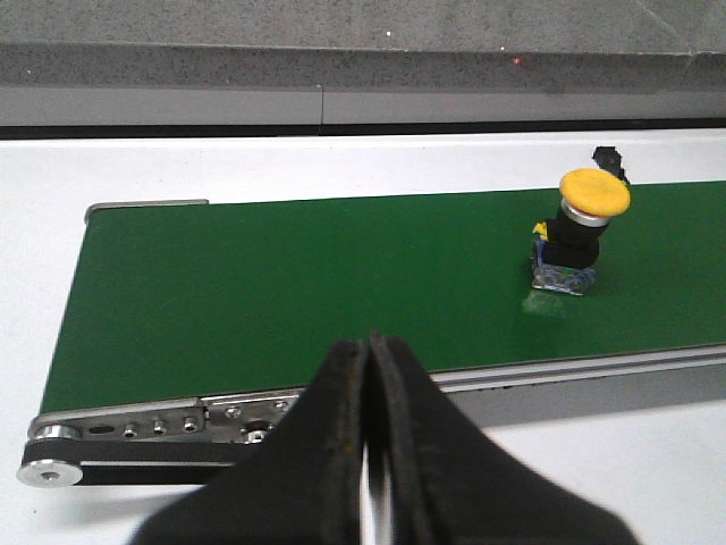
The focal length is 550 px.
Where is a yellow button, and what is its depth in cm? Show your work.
Position in the image: (593, 192)
Edge pixels: (563, 176), (626, 208)
Size in the image = sqrt((626 - 563)^2 + (208 - 176)^2) = 71 px
True size ≈ 3.8 cm
Depth = focal length * true size / size in the image = 550 * 3.8 / 71 = 29.4 cm
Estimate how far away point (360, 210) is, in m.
0.396
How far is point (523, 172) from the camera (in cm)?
56.4
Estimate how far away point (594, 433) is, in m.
0.368
